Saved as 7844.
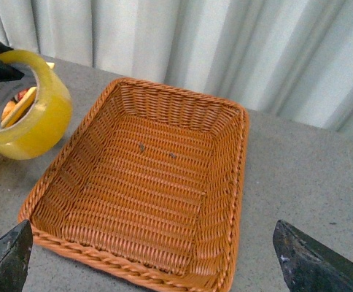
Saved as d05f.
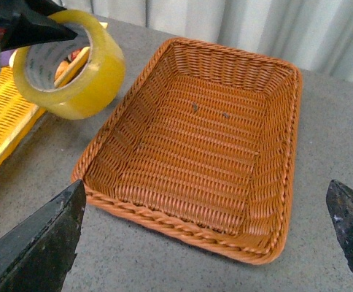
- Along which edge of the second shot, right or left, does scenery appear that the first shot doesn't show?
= left
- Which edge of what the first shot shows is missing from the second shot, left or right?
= right
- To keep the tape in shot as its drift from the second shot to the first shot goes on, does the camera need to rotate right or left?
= left
